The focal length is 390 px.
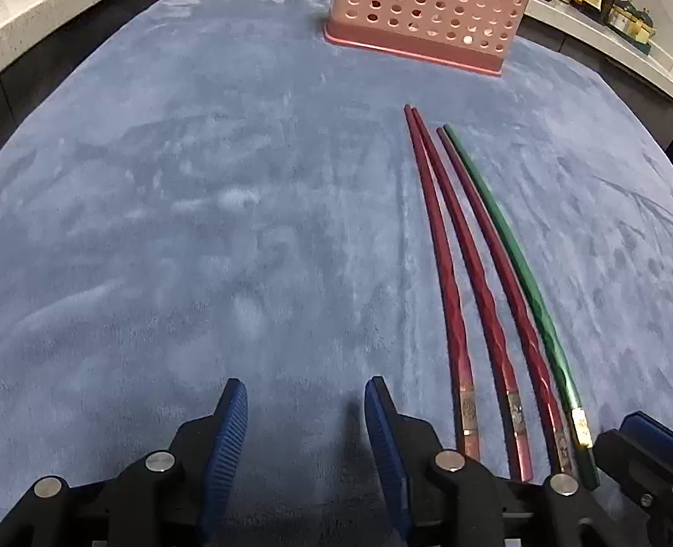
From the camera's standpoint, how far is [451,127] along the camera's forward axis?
26.1 centimetres

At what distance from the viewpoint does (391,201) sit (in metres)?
0.204

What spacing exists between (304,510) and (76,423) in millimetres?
91

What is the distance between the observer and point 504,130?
0.277 metres

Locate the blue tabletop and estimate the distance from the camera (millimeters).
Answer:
(177, 255), 164 millimeters

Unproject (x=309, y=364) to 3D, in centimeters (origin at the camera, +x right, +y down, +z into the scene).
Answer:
(-1.0, 3.5, 14.7)

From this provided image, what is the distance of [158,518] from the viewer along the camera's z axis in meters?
0.057

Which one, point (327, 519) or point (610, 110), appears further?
point (610, 110)

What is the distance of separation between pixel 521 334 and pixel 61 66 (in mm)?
498

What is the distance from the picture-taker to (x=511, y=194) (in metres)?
0.229

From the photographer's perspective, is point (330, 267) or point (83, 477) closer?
point (83, 477)

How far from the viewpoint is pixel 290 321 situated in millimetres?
156

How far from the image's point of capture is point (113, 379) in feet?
0.421

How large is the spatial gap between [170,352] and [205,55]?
26.0 centimetres

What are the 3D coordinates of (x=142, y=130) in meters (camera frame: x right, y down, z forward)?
(-0.120, -0.091, 0.212)

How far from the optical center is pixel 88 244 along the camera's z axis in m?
0.159

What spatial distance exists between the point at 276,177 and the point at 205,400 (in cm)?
12.1

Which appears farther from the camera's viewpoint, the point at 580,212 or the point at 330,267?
the point at 580,212
